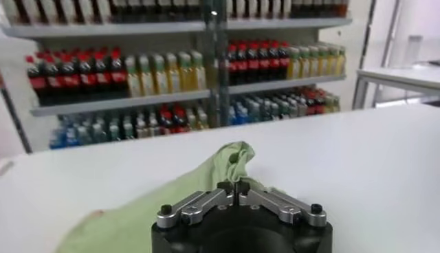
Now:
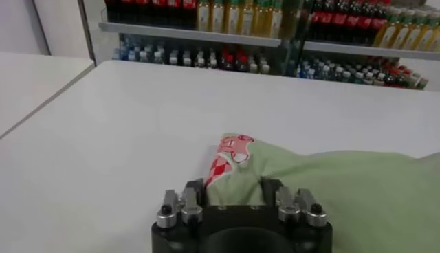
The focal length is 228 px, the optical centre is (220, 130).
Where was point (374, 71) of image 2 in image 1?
[296, 98]
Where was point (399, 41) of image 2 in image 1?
[306, 72]
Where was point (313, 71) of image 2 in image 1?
[246, 109]
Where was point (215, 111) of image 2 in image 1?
[130, 182]
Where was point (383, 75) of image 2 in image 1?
[305, 100]
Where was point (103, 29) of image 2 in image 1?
[35, 115]
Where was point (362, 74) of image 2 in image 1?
[288, 103]
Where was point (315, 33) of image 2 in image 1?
[237, 79]
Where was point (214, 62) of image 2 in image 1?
[154, 121]
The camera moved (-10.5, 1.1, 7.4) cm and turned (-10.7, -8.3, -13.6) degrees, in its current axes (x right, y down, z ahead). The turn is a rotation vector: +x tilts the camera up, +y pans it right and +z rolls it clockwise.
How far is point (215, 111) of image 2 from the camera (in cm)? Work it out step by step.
Match in image 1: (130, 182)
Lens distortion: small
Corrected for the turn = (130, 182) rotated by (10.7, 8.3, 13.6) degrees = (163, 120)
Parallax in x = 163 − 215 = -52 px
Pixels from centre = 163 − 220 = -57 px
Depth = (focal length × move right − pixels from centre × move ahead) ÷ parallax = (228 × (-10.5) − (-57) × 7.4) ÷ (-52) = (-2394 − (-421.8)) ÷ (-52) = -1972.2 ÷ (-52) = 37.9 cm
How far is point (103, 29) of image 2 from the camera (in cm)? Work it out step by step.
Match in image 1: (35, 115)
Lens distortion: small
Corrected for the turn = (35, 115) rotated by (10.7, 8.3, 13.6) degrees = (90, 37)
Parallax in x = 90 − 103 = -13 px
Pixels from centre = 90 − 220 = -130 px
Depth = (focal length × move right − pixels from centre × move ahead) ÷ parallax = (228 × (-10.5) − (-130) × 7.4) ÷ (-13) = (-2394 − (-962)) ÷ (-13) = -1432 ÷ (-13) = 110.2 cm
